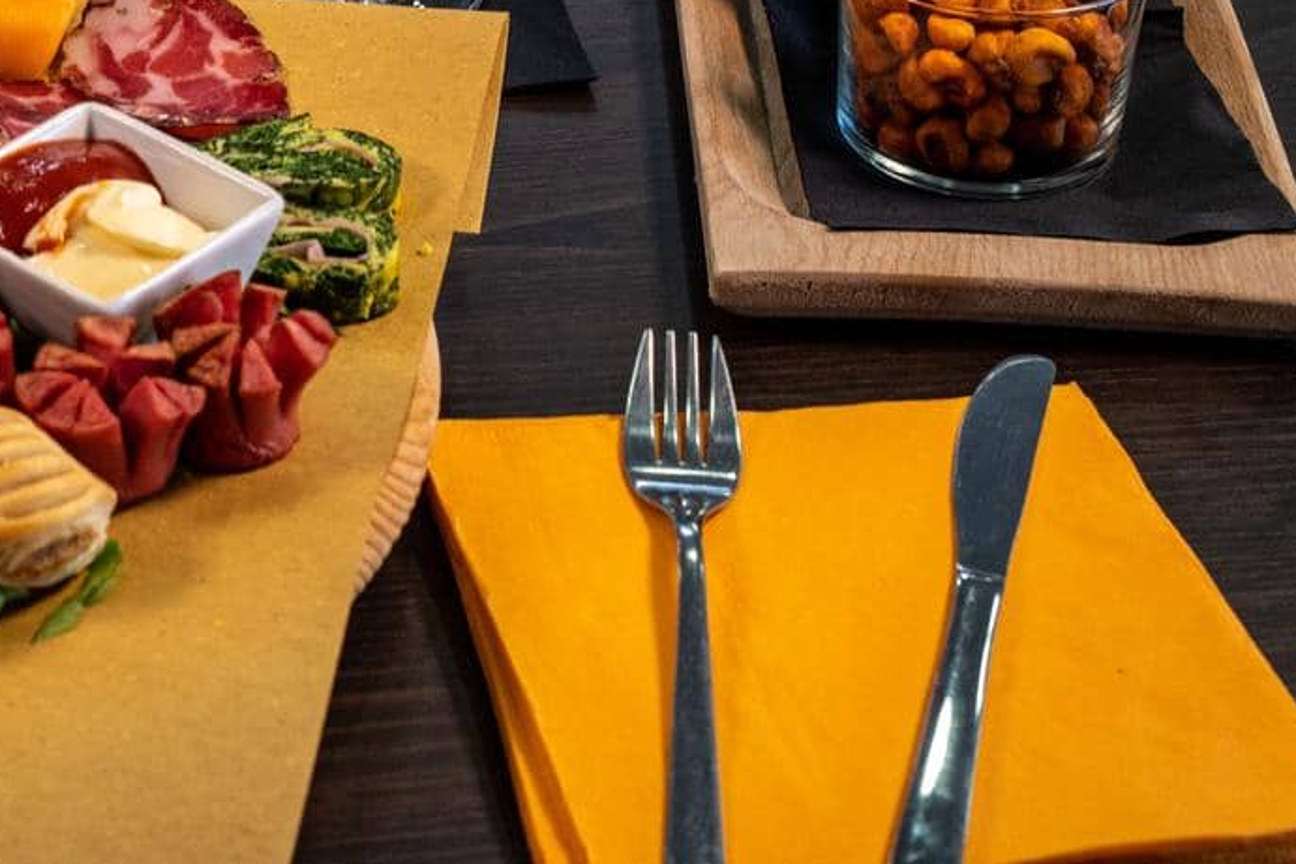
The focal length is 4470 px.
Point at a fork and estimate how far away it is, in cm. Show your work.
Pixel: (685, 493)
Edge pixels: (678, 332), (696, 859)
Span in pixels = √((696 - 678)² + (859 - 332)²) = 527 px
True span ≈ 12.1 cm
Distance = focal length × true span / span in pixels = 4470 × 12.1 / 527 = 102.6 cm
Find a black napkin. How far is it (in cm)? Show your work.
Pixel: (1113, 205)
Edge pixels: (766, 19), (1293, 223)
Span in pixels = √((1293 - 766)² + (223 - 19)²) = 565 px
True span ≈ 14.2 cm
Distance = focal length × true span / span in pixels = 4470 × 14.2 / 565 = 112.3 cm
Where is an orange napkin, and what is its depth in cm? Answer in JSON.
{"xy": [865, 647], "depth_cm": 97.8}
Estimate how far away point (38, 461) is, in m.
0.95
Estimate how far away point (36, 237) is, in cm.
100.5
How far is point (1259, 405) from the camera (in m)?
1.06
